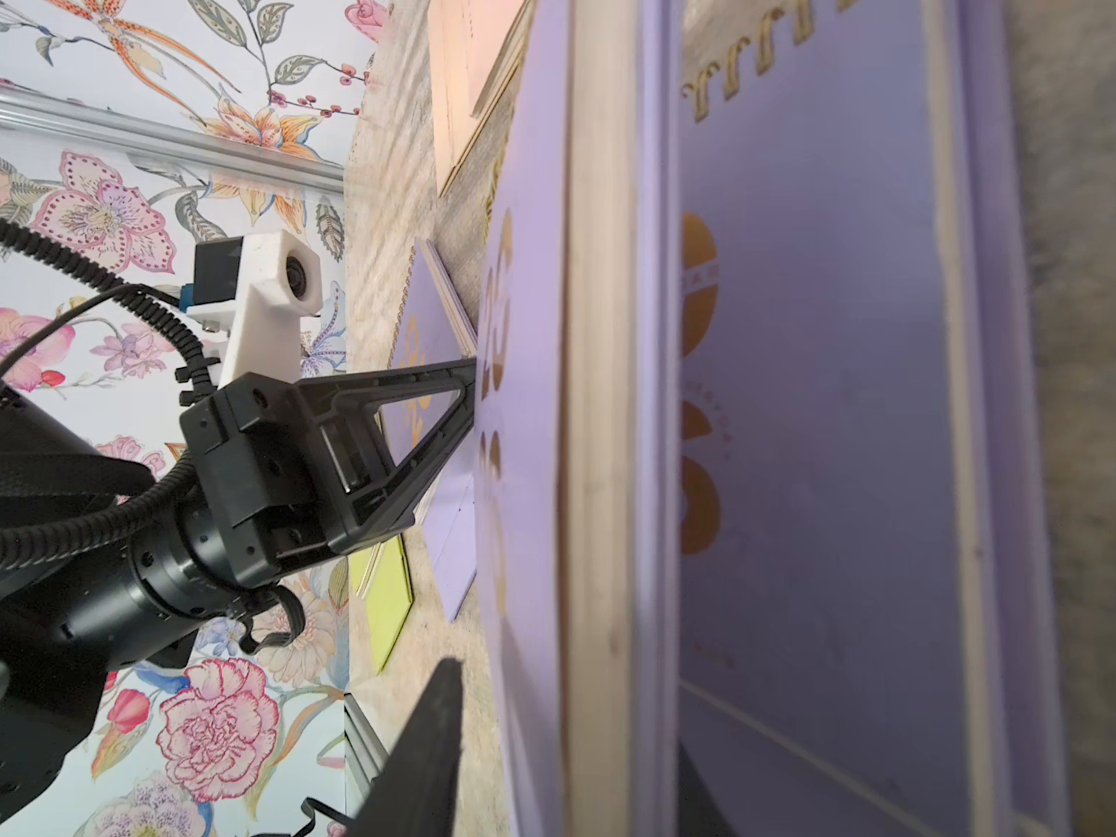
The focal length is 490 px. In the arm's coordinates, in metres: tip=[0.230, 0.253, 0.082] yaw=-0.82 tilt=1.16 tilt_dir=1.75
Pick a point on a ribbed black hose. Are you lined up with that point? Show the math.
Ribbed black hose: at (3, 548)
Spot straight below the gripper: (759, 631)
Offset right in the picture ≈ -0.125 m
Offset up in the picture ≈ 0.014 m
Picture right, in the arm's axes = (cos(yaw), sin(yaw)) = (cos(-0.82), sin(-0.82)) = (0.682, -0.731)
Picture up, in the arm's axes = (-sin(yaw), cos(yaw)) = (0.731, 0.682)
Move = offset right × picture right + offset up × picture up = -0.125 × (0.682, -0.731) + 0.014 × (0.731, 0.682) = (-0.075, 0.101) m
Target = tip + move = (0.230, 0.253) + (-0.075, 0.101) = (0.155, 0.354) m
Length of the move = √((-0.075)² + 0.101²) = 0.126 m
Lined up (within 0.02 m)? 0.126 ≥ 0.02, so no
